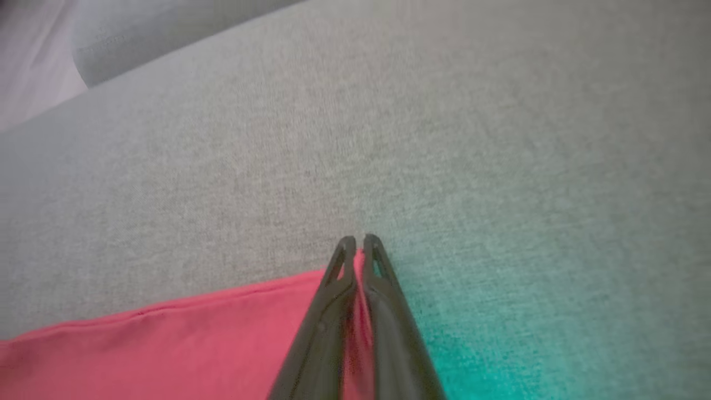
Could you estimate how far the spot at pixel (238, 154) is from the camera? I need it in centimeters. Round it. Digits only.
14
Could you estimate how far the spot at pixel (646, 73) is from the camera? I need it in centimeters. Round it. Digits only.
12
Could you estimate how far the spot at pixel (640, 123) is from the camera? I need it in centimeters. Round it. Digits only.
11
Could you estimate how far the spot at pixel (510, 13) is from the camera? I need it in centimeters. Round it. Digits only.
15
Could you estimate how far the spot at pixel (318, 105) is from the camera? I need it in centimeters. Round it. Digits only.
14
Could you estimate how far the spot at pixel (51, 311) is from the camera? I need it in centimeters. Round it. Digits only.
13
